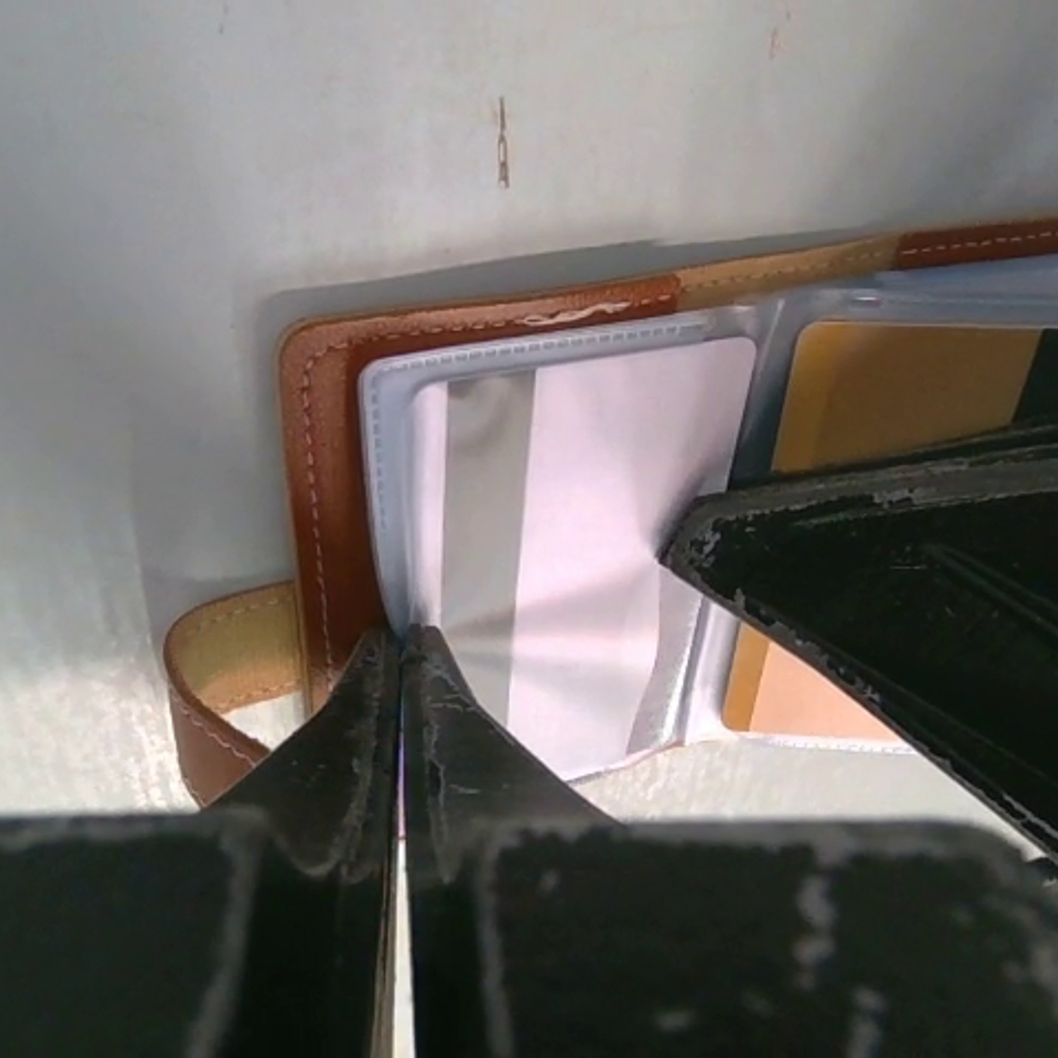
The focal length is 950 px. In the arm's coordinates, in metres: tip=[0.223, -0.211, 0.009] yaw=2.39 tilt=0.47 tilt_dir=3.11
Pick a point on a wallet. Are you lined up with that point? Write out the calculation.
Wallet: at (261, 644)
Spot straight below the gripper: (388, 622)
Error right in the picture ≈ -0.022 m
Error up in the picture ≈ 0.003 m
Picture right, in the arm's axes = (cos(yaw), sin(yaw)) = (cos(2.39), sin(2.39)) = (-0.731, 0.683)
Picture up, in the arm's axes = (-sin(yaw), cos(yaw)) = (-0.683, -0.731)
Move = error right × picture right + error up × picture up = -0.022 × (-0.731, 0.683) + 0.003 × (-0.683, -0.731) = (0.014, -0.017) m
Goal = tip + move = (0.223, -0.211) + (0.014, -0.017) = (0.237, -0.228) m
Length of the move = √(0.014² + (-0.017)²) = 0.022 m
Lined up (within 0.02 m)? 0.022 ≥ 0.02, so no
